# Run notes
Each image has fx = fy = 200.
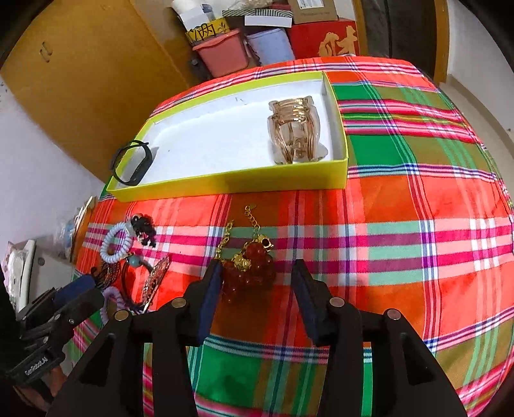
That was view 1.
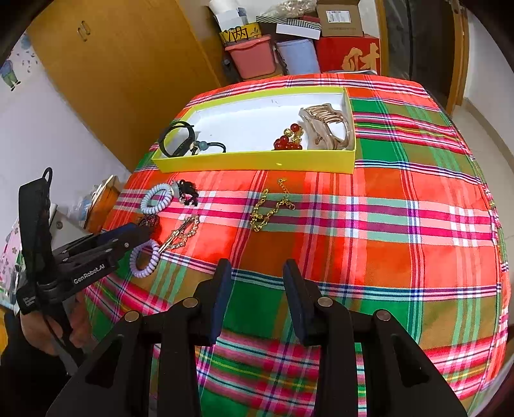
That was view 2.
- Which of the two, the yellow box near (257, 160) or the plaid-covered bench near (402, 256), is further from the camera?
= yellow box
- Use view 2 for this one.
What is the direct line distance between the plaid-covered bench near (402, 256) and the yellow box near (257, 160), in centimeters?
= 17.4
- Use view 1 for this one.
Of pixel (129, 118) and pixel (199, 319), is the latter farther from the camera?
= no
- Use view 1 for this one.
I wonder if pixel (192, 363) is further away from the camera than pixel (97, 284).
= no
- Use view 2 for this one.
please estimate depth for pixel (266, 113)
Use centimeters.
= 28.8
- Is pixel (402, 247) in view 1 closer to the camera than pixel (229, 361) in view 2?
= yes
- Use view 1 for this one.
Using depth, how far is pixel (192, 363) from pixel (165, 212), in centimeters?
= 14.7
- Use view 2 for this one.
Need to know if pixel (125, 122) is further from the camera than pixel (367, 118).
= yes
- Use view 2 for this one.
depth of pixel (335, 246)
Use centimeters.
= 15.7
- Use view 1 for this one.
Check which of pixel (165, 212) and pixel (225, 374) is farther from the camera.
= pixel (165, 212)
